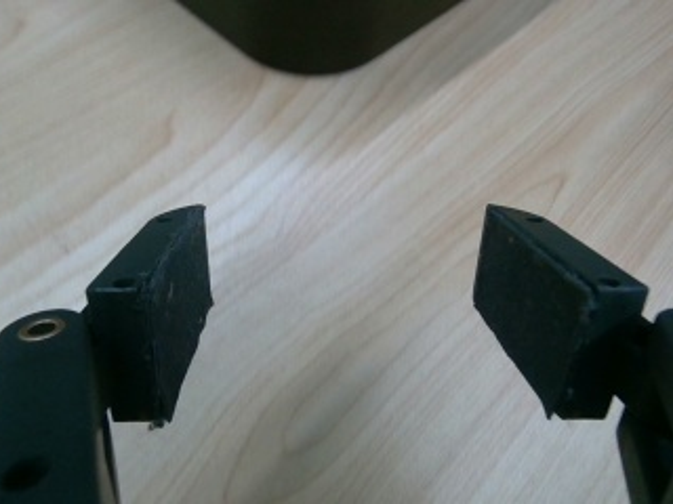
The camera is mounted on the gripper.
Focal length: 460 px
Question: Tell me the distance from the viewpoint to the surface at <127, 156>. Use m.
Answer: 0.176

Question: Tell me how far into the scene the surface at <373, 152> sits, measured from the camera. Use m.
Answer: 0.189

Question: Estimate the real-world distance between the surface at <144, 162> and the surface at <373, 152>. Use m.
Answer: 0.092

